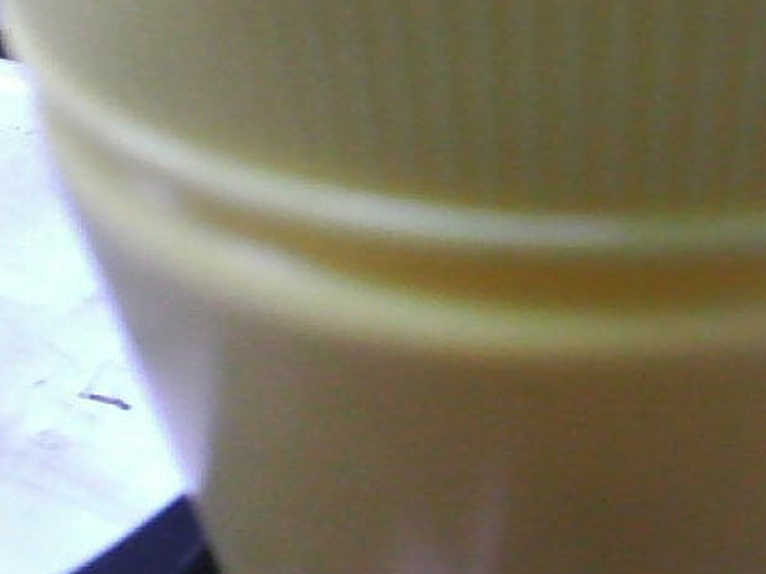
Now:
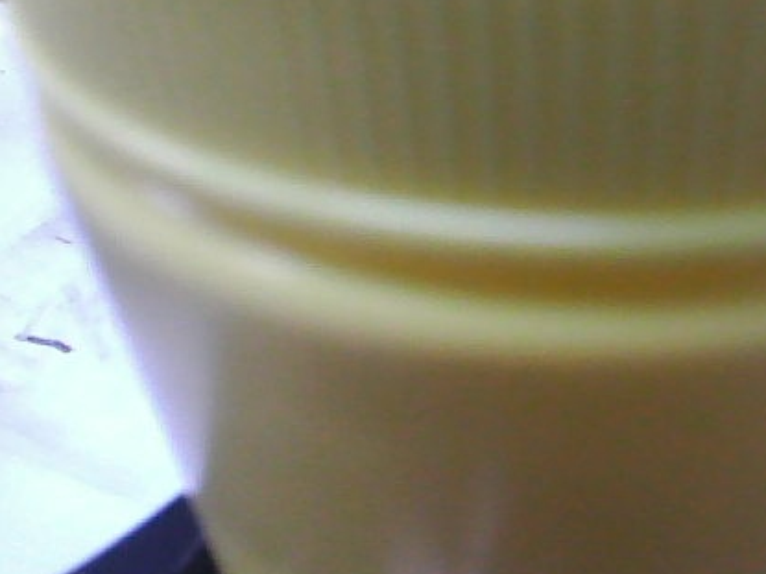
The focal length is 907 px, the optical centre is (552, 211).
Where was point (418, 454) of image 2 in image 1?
moved
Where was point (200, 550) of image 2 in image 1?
on the gripper
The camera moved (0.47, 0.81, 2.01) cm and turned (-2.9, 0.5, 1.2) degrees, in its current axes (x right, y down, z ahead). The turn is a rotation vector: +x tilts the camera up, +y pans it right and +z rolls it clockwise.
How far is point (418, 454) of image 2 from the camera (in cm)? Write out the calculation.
Same point in image 1: it moved, so can't triangulate
Depth: about 7.4 cm
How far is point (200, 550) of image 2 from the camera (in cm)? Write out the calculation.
Same point in image 1: it moves with the camera, so can't triangulate
Depth: about 6.7 cm
